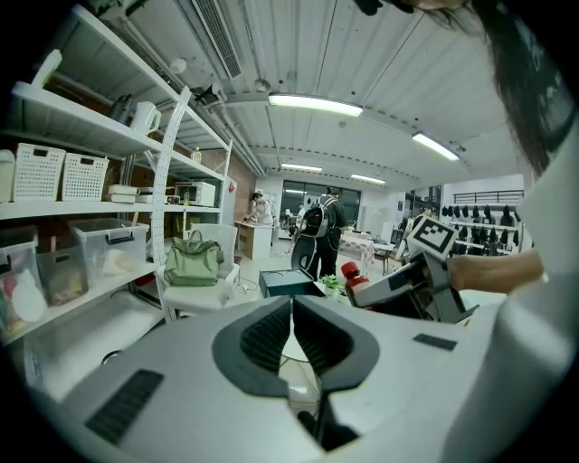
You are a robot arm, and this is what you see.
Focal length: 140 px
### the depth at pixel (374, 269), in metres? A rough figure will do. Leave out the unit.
2.8

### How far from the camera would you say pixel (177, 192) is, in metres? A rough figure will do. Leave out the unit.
1.3

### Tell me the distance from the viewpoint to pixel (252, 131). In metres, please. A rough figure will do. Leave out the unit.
2.6

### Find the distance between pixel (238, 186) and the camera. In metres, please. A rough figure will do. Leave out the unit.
3.6

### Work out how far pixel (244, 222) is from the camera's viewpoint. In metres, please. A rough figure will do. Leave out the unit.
3.2

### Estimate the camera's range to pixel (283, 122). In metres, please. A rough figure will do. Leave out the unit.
2.3

